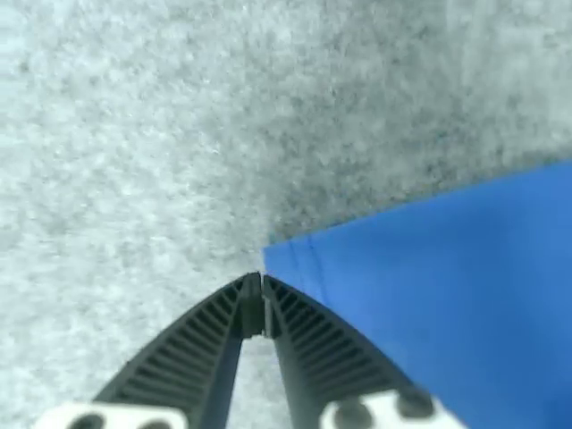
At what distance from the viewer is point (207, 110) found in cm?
15.6

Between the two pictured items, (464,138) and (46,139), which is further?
(46,139)

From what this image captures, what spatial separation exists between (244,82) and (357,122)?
4.5 centimetres

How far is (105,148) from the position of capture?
6.41 inches

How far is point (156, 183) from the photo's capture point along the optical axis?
162mm

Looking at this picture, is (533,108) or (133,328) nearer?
(533,108)

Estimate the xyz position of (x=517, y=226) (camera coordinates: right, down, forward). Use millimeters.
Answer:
(83, 4, 144)

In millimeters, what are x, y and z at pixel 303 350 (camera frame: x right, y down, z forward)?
(5, 33, 98)

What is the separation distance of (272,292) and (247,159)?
0.057 m

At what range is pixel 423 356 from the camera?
0.144 metres

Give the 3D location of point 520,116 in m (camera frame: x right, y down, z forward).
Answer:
(0.082, -0.034, 0.141)

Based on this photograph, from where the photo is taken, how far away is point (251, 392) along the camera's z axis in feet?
0.541

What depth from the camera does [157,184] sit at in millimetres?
162

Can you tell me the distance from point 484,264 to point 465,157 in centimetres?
3.9

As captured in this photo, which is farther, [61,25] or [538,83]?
[61,25]

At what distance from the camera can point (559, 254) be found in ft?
0.471

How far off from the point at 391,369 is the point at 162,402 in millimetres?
48

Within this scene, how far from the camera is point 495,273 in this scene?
0.481ft

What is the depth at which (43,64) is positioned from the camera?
0.534 feet

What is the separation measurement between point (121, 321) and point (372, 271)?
0.349ft

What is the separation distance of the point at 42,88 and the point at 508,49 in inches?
6.96
